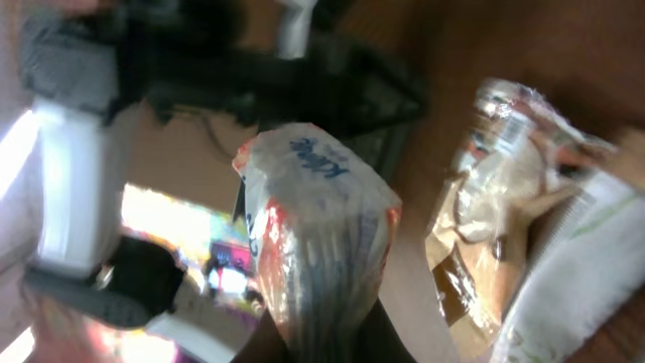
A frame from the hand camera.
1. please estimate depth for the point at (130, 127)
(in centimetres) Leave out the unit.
27.6
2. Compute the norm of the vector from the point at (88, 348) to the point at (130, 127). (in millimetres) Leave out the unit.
4107
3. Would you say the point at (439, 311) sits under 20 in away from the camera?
Yes
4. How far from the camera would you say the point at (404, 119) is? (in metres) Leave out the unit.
0.246
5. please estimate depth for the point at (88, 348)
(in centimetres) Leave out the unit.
328.4
